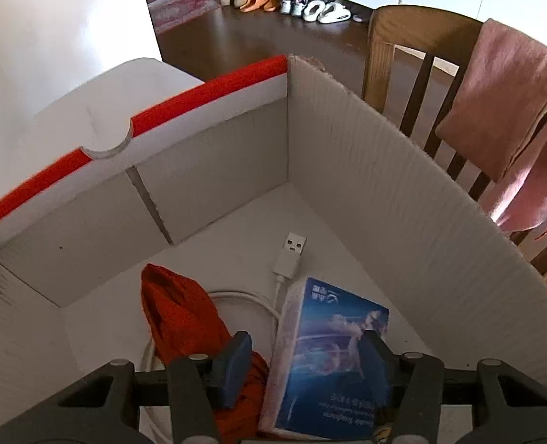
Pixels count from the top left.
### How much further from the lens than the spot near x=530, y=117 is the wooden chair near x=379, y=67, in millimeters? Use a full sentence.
The extra depth of the wooden chair near x=379, y=67 over the spot near x=530, y=117 is 149mm.

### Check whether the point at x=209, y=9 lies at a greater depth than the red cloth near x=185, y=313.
Yes

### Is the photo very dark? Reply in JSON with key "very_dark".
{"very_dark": false}

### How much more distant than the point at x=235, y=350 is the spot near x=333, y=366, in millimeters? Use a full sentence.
With the point at x=235, y=350 set to zero depth, the spot near x=333, y=366 sits at 30mm.

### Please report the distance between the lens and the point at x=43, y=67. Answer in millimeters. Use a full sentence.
The point at x=43, y=67 appears at a camera distance of 868mm.

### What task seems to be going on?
The gripper seems to be placing items into a box or picking them out of it.

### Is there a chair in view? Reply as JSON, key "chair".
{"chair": true}

